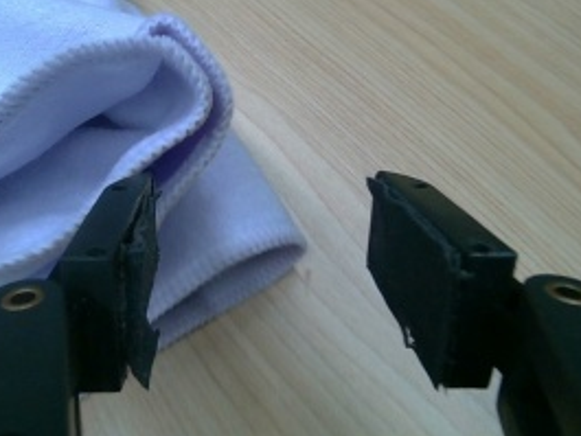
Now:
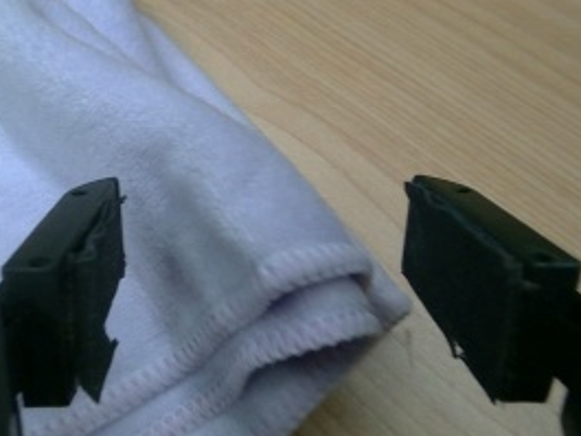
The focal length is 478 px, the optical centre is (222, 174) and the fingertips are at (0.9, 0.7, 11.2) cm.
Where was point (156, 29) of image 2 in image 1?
[141, 16]
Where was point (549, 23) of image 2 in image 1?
[478, 37]
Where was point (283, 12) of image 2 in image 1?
[254, 11]
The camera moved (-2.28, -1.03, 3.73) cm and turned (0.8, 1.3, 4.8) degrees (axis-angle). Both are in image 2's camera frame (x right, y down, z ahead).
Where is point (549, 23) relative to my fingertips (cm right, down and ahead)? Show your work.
Match in image 1: (478, 37)
Lens distortion: small
With the camera's turn undone = (478, 37) rotated by (-0.8, -1.3, -4.8) degrees = (451, 26)
Shift in x = 451 - 549 = -98 px
Pixels from centre = 451 - 222 = 229 px
Depth = (focal length * move right - pixels from centre * move ahead) / shift = (478 * (-2.28) - 229 * 3.73) / (-98) = (-1089.84 - 854.17) / (-98) = -1944.01 / (-98) = 19.8 cm
Right of the camera: about 13.7 cm
Down from the camera: about -6.4 cm
From the fingertips = (right, down, depth) - fingertips = (13.7, -6.4, 19.8) - (0.9, 0.7, 11.2) = (12.8, -7.1, 8.6) cm
Would closing now pinch that exact spot? no
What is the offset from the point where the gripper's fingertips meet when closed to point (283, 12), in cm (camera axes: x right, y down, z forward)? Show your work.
Match in image 1: (254, 11)
Lens distortion: small
With the camera's turn undone = (254, 11) rotated by (-0.8, -1.3, -4.8) degrees = (230, 17)
Shift in x = 230 - 283 = -53 px
Pixels from centre = 230 - 222 = 8 px
Depth = (focal length * move right - pixels from centre * move ahead) / shift = (478 * (-2.28) - 8 * 3.73) / (-53) = (-1089.84 - 29.84) / (-53) = -1119.68 / (-53) = 21.1 cm
Right of the camera = (x - centre x) * depth / focal length = (283 - 222) * 21.1 / 478 = 2.7 cm
Down from the camera = (y - centre y) * depth / focal length = (12 - 174) * 21.1 / 478 = -7.2 cm
From the fingertips = (right, down, depth) - fingertips = (2.7, -7.2, 21.1) - (0.9, 0.7, 11.2) = (1.8, -7.9, 9.9) cm
Would closing now pinch that exact spot? no
